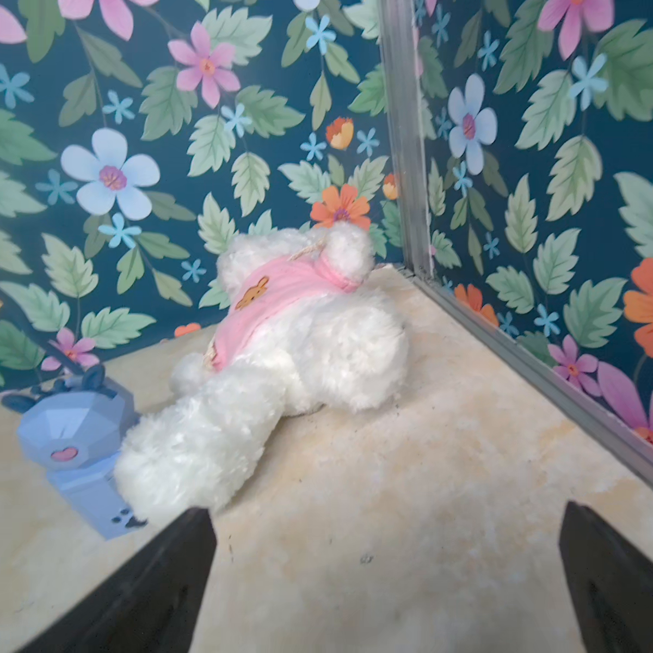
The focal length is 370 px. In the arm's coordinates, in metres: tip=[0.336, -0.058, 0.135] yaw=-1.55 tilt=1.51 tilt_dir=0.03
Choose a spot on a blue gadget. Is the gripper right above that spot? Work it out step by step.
Blue gadget: at (75, 435)
Where the gripper would land: below the picture
Error right in the picture: about -0.187 m
Error up in the picture: about 0.096 m
Picture right, in the arm's axes = (cos(yaw), sin(yaw)) = (cos(-1.55), sin(-1.55)) = (0.021, -1.000)
Picture up, in the arm's axes = (-sin(yaw), cos(yaw)) = (1.000, 0.021)
Move = error right * picture right + error up * picture up = -0.187 * (0.021, -1.000) + 0.096 * (1.000, 0.021) = (0.092, 0.189) m
Target = tip + move = (0.336, -0.058) + (0.092, 0.189) = (0.428, 0.131) m
Length of the move = sqrt(0.092^2 + 0.189^2) = 0.210 m
Lined up (within 0.02 m)? 0.210 >= 0.02, so no
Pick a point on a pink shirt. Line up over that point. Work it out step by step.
Pink shirt: at (264, 303)
Where the gripper would land: below the picture
Error right in the picture: about -0.096 m
Error up in the picture: about 0.204 m
Picture right, in the arm's axes = (cos(yaw), sin(yaw)) = (cos(-1.55), sin(-1.55)) = (0.021, -1.000)
Picture up, in the arm's axes = (-sin(yaw), cos(yaw)) = (1.000, 0.021)
Move = error right * picture right + error up * picture up = -0.096 * (0.021, -1.000) + 0.204 * (1.000, 0.021) = (0.202, 0.100) m
Target = tip + move = (0.336, -0.058) + (0.202, 0.100) = (0.538, 0.042) m
Length of the move = sqrt(0.202^2 + 0.100^2) = 0.225 m
Already lined up (within 0.02 m)? 0.225 >= 0.02, so no
